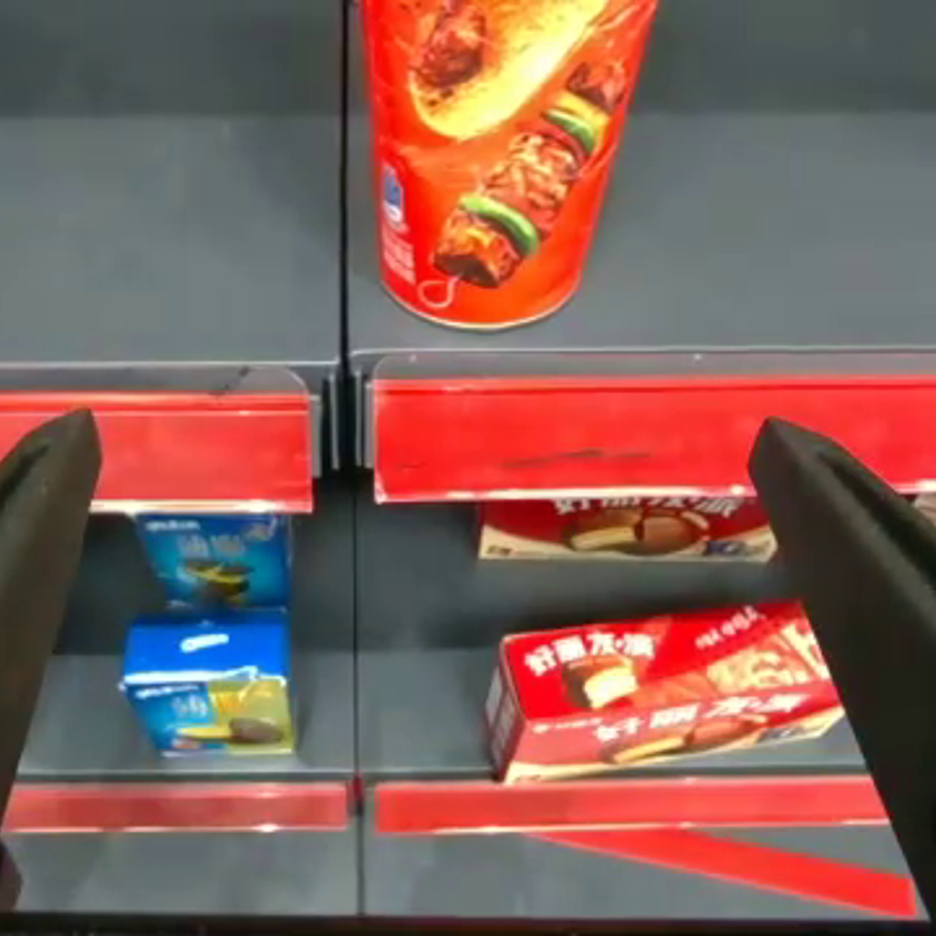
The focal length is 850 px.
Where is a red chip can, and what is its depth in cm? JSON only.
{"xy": [492, 144], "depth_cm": 21.7}
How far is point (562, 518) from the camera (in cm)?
61.4
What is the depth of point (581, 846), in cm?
82.7
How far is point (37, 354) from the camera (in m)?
0.276
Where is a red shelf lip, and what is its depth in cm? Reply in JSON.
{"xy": [661, 435], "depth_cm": 25.6}
